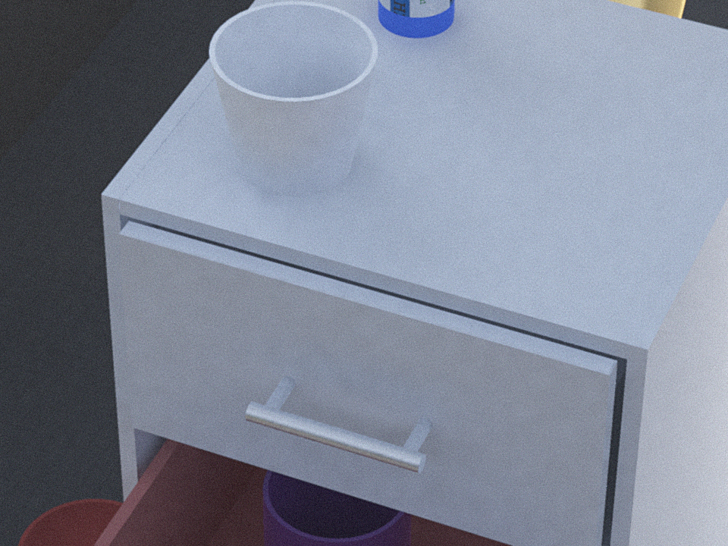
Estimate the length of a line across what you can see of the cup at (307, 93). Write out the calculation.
Real size ≈ 8.3 cm
Endpoints: (225, 116), (371, 77)
Size in the image = √((371 - 225)² + (116 - 77)²) = 151 px
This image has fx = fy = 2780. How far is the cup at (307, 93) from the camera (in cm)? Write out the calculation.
Depth = focal length × real size / size in the image = 2780 × 8.3 / 151 = 152.8 cm
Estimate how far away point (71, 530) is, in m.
1.99
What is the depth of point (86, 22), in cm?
242.9
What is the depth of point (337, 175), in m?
1.52
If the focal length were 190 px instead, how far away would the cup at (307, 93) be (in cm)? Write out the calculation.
Depth = focal length × real size / size in the image = 190 × 8.3 / 151 = 10.4 cm
